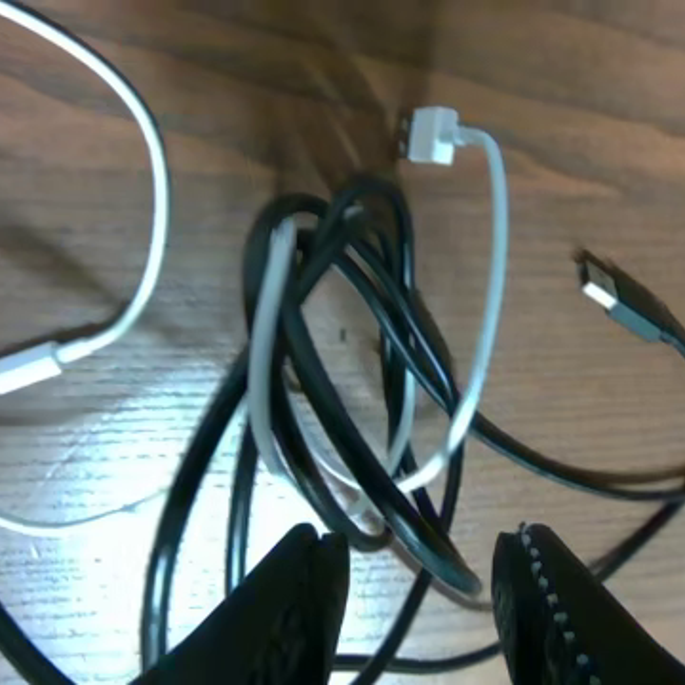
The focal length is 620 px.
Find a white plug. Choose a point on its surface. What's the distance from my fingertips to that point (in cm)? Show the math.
Where the fingertips would meet: pixel (417, 562), depth ~ 9.5 cm
White plug: pixel (432, 141), depth ~ 17.3 cm
Ahead = object depth - fingertip depth = 17.3 - 9.5 = 7.8 cm
Right of the fingertips ~ 0.4 cm
Down from the fingertips ~ -9.0 cm
Total distance = sqrt(ahead**2 + right**2 + down**2) = sqrt(7.8**2 + 0.4**2 + (-9.0)**2) = 11.9 cm
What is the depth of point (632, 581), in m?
0.25
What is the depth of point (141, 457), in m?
0.18
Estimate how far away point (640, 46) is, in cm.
19.1
